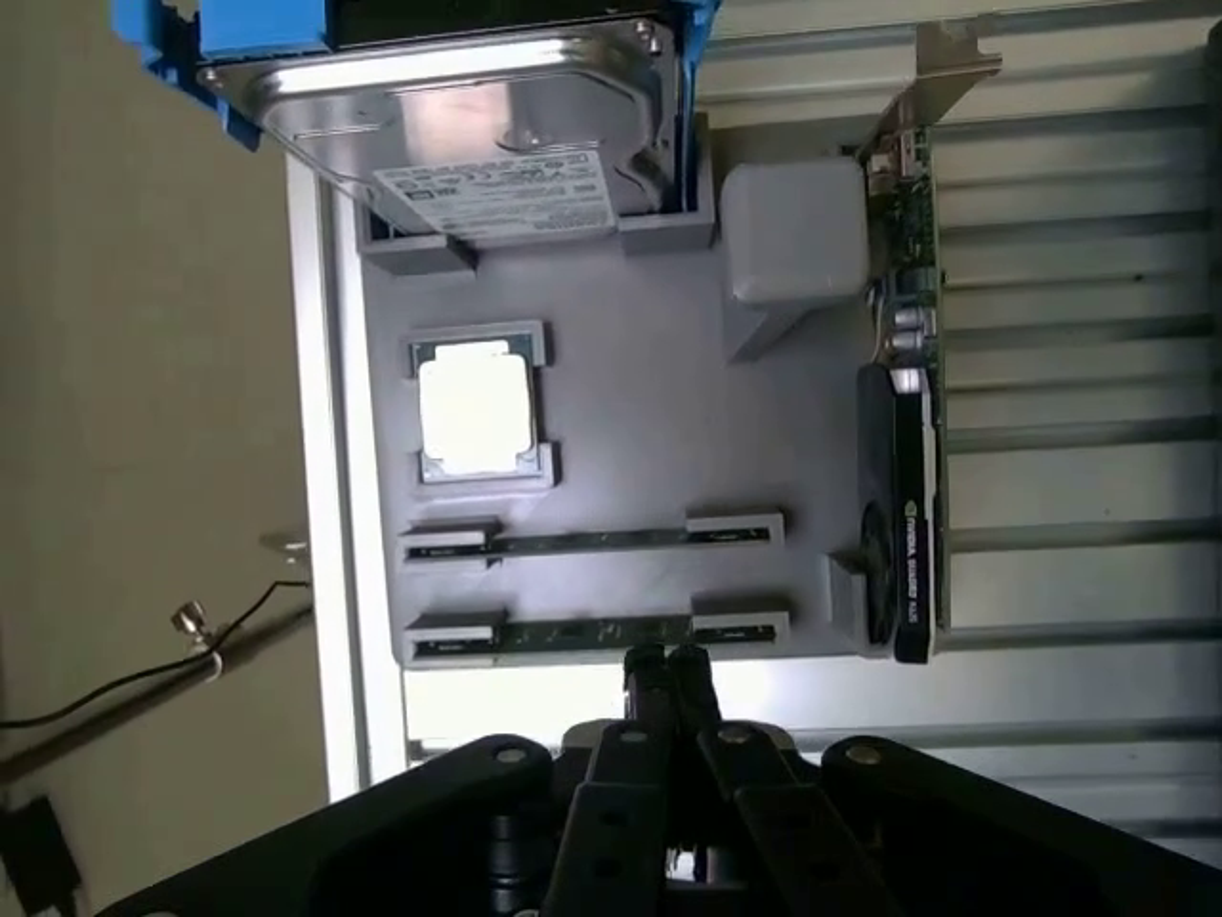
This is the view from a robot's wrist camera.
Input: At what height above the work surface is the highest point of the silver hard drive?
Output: About 15.3 cm.
